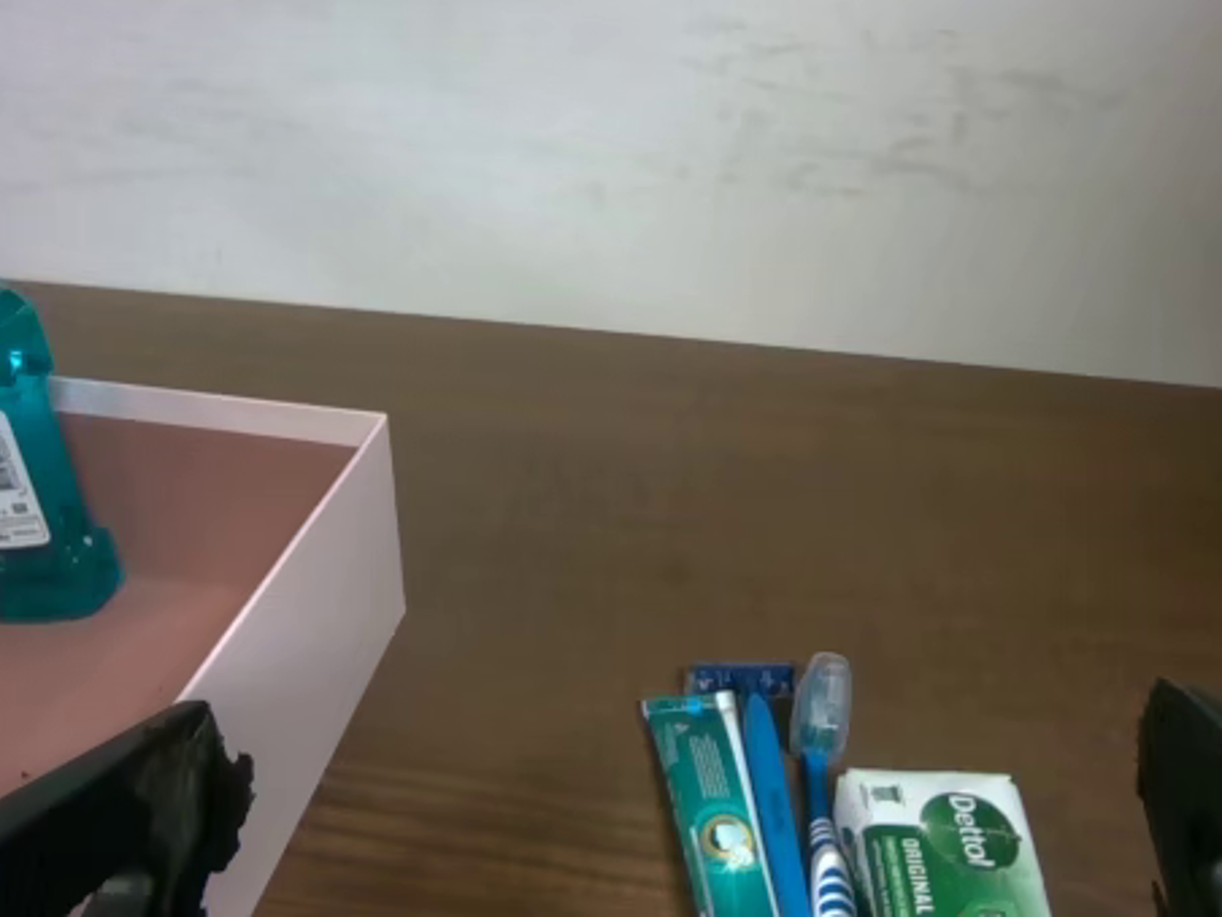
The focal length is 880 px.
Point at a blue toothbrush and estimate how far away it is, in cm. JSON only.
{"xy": [825, 688], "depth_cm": 30.6}
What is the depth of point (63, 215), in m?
0.624
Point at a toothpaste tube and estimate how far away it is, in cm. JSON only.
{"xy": [693, 723], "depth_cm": 30.5}
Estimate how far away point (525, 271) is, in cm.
62.3
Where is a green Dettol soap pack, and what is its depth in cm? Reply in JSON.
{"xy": [934, 823], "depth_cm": 25.1}
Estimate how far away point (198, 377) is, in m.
0.531
